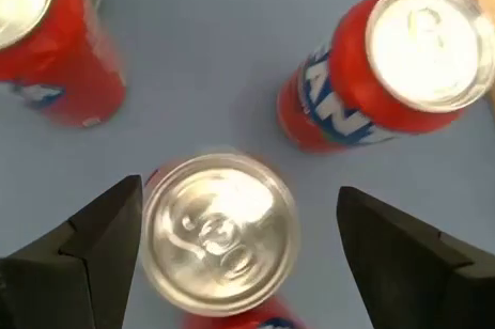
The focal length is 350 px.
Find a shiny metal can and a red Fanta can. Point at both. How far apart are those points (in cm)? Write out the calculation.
Shiny metal can: at (219, 245), depth ≈ 10.7 cm
Red Fanta can: at (384, 88), depth ≈ 12.9 cm
Offset across the image ≈ 8.0 cm
Depth offset = 12.9 - 10.7 = 2.2 cm
Total distance = √(offset across the image² + depth offset²) = √(8.0² + 2.2²) = 8.3 cm
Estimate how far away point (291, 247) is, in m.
0.11
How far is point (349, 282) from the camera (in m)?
0.23
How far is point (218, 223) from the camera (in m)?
0.11
